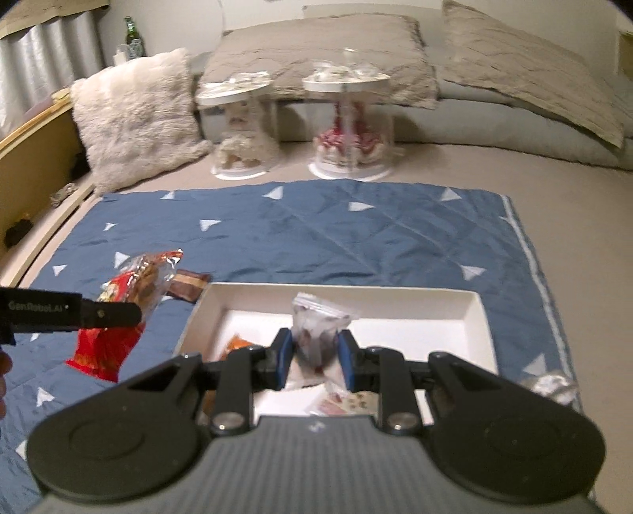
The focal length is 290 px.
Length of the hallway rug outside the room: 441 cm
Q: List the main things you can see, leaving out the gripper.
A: pillows, clear containers with white lids, green bottle, blue cloth, white tray, snack packets
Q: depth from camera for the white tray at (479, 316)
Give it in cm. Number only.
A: 28.5
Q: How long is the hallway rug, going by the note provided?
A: 441 cm
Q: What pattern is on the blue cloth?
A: small white triangles
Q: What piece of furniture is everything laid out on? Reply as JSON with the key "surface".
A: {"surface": "bed"}
